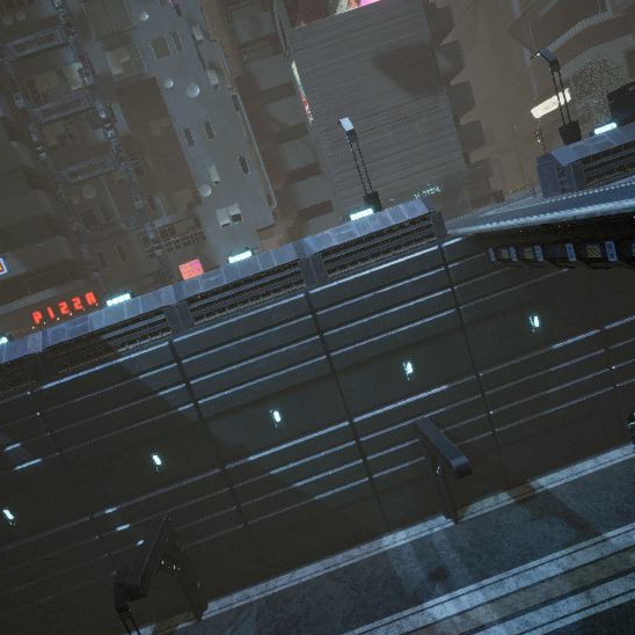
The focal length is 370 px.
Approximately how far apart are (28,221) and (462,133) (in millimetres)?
31599

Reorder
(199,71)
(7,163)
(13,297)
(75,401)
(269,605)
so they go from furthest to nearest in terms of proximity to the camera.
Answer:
(199,71) → (13,297) → (7,163) → (269,605) → (75,401)

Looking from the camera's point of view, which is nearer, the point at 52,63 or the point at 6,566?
the point at 6,566

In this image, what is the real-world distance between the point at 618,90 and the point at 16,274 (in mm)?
35677

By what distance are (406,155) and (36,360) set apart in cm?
2483

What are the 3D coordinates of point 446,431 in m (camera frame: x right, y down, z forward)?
(5.76, 5.11, 17.15)

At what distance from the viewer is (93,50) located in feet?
78.0

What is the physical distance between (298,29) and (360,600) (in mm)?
31560

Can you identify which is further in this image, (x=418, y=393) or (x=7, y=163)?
(x=7, y=163)

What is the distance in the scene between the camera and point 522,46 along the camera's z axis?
137 feet

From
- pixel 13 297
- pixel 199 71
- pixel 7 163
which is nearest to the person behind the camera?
pixel 7 163

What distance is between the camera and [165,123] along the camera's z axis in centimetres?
2916

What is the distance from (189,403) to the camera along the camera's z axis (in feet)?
51.2

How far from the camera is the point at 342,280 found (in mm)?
15560

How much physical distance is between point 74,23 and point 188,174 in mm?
11239

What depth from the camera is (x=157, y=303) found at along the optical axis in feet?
50.4

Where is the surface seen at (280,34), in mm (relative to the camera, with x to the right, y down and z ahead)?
(-2572, -19701, 25161)

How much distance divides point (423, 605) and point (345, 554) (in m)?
4.14

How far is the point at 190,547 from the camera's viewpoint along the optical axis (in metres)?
16.5

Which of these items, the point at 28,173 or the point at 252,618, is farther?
the point at 28,173

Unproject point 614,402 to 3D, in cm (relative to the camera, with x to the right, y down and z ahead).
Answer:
(1367, 391, 1801)

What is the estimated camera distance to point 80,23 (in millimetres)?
23458

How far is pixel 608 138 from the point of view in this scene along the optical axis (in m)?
16.9
